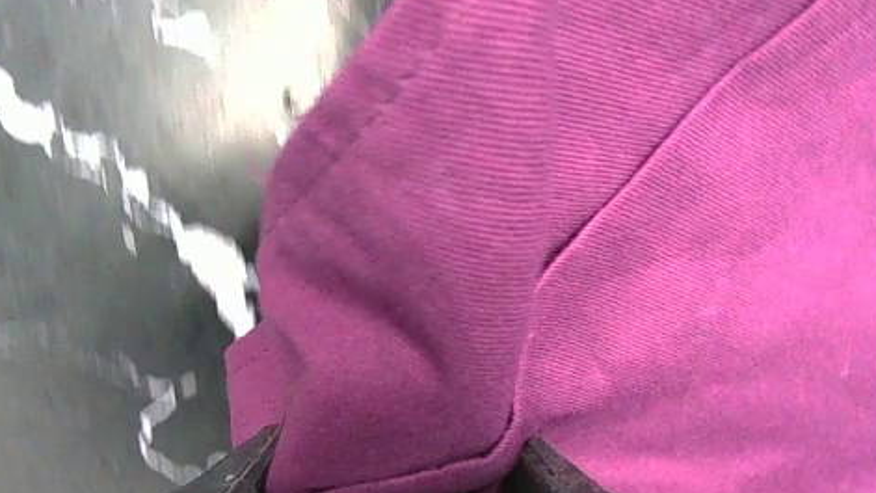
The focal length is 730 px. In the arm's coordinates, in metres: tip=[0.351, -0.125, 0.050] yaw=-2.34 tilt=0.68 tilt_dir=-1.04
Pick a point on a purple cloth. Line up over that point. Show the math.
Purple cloth: at (653, 194)
Going straight down, the gripper lands at: (401, 449)
Offset right in the picture ≈ 0.051 m
Offset up in the picture ≈ 0.051 m
Picture right, in the arm's axes = (cos(yaw), sin(yaw)) = (cos(-2.34), sin(-2.34)) = (-0.696, -0.718)
Picture up, in the arm's axes = (-sin(yaw), cos(yaw)) = (0.718, -0.696)
Move = offset right × picture right + offset up × picture up = 0.051 × (-0.696, -0.718) + 0.051 × (0.718, -0.696) = (0.001, -0.072) m
Goal = tip + move = (0.351, -0.125) + (0.001, -0.072) = (0.352, -0.197) m
Distance to move = √(0.001² + (-0.072)²) = 0.072 m
Lined up already (within 0.02 m)? 0.072 ≥ 0.02, so no
